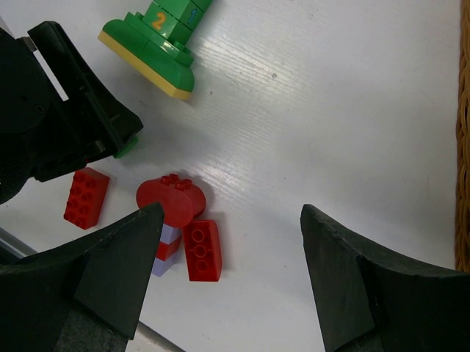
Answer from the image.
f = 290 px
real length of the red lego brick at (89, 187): 2.6 inches
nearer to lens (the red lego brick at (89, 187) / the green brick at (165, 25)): the green brick
